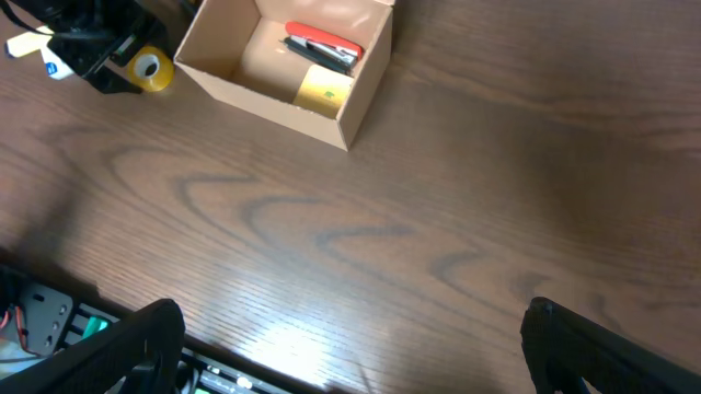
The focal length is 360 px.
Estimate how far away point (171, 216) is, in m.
0.44
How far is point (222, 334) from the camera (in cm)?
41.3
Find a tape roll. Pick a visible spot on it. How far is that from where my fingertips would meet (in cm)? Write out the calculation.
Where the fingertips would meet: pixel (346, 325), depth ≈ 9.5 cm
Tape roll: pixel (149, 67), depth ≈ 45.8 cm
Ahead = object depth − fingertip depth = 45.8 − 9.5 = 36.3 cm
Right of the fingertips ≈ -25.7 cm
Down from the fingertips ≈ -20.1 cm
Straight-line distance = √(ahead² + right² + down²) = √(36.3² + (-25.7)² + (-20.1)²) = 48.8 cm
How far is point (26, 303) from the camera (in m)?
0.41
